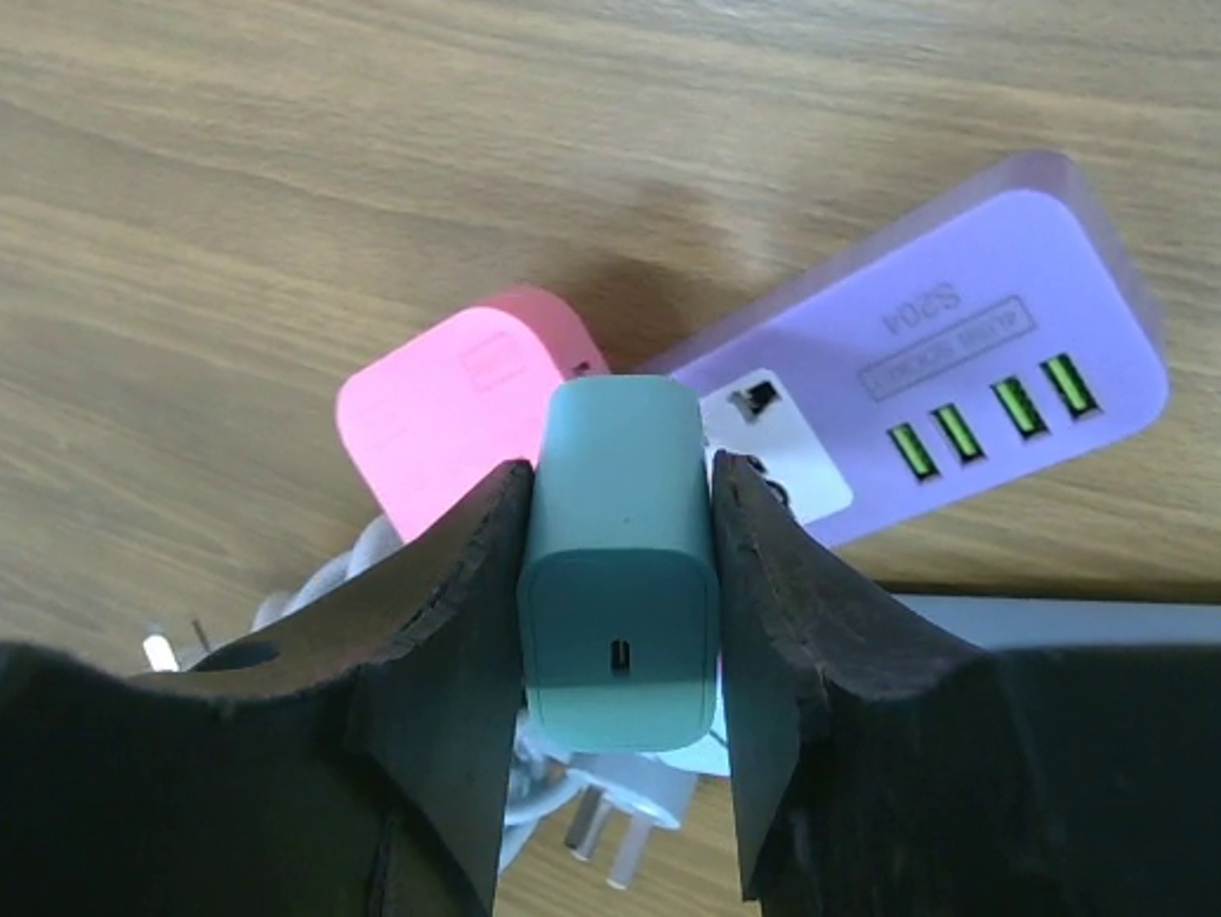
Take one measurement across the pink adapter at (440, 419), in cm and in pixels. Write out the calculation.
Physical size ≈ 6.3 cm
Edge pixels: (360, 471), (585, 328)
Apparent size = √((585 - 360)² + (471 - 328)²) = 267 px
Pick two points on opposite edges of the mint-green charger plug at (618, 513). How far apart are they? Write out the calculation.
Physical size ≈ 5.6 cm
Edge pixels: (618, 378), (618, 750)
Apparent size = 750 - 378 = 372 px
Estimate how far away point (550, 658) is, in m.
0.13
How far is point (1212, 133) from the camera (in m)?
0.16
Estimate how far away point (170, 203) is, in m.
0.28
